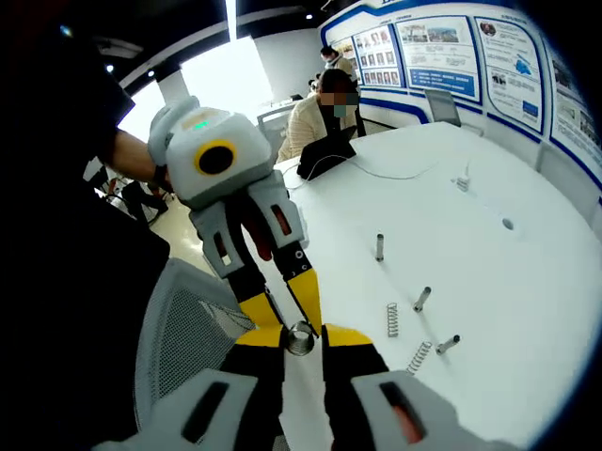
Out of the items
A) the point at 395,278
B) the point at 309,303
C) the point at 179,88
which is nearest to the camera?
the point at 309,303

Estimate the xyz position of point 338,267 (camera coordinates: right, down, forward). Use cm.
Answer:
(5.9, 6.2, 34.9)

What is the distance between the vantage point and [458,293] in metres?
0.24

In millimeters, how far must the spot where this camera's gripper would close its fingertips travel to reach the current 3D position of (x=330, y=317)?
177

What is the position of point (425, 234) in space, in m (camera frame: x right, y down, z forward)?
(0.241, 0.003, 0.344)

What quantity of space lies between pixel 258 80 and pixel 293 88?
0.83m

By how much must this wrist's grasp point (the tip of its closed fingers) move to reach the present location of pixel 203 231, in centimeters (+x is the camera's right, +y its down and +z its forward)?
(-8.2, -6.3, 1.3)

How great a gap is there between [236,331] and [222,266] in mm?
236

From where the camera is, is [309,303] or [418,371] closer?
[309,303]

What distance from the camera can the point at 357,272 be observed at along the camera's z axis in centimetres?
33.0

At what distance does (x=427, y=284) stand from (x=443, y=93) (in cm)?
207.2

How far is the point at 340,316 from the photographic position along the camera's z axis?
0.28 meters

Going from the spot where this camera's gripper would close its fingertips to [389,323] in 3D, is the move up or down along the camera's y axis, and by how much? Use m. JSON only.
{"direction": "down", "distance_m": 0.072}

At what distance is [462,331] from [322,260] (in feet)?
0.93

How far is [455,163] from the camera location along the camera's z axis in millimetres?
490

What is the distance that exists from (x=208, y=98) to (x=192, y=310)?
4.17m

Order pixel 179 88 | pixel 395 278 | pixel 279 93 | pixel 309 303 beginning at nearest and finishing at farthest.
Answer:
pixel 309 303 < pixel 395 278 < pixel 179 88 < pixel 279 93

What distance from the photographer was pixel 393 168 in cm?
54.1

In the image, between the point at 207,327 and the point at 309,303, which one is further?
the point at 207,327

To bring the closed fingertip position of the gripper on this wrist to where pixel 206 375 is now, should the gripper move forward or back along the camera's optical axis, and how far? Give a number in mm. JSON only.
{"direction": "back", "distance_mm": 76}

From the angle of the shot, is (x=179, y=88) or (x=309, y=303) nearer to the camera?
(x=309, y=303)

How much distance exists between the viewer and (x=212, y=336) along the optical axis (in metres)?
0.26

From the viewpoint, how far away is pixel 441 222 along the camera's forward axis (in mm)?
353

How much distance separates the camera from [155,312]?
0.639 ft

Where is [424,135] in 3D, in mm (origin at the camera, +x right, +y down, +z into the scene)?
(536, -436, 691)

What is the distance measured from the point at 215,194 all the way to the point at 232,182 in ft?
0.05

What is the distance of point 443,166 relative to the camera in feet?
1.62
